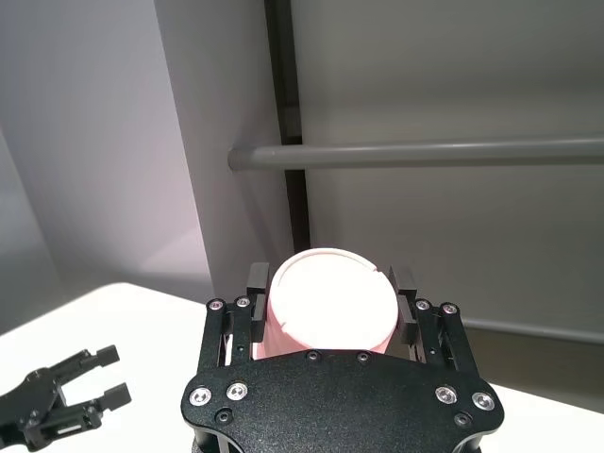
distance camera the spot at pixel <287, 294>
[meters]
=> 0.153 m
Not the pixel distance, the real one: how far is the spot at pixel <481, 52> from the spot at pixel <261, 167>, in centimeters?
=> 49.4 cm
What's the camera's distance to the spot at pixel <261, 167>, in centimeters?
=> 76.5 cm
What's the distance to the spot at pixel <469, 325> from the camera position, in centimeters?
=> 75.6 cm
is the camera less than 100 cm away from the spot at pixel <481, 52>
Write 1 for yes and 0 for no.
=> 1
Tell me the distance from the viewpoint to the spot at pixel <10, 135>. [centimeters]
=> 80.9 cm
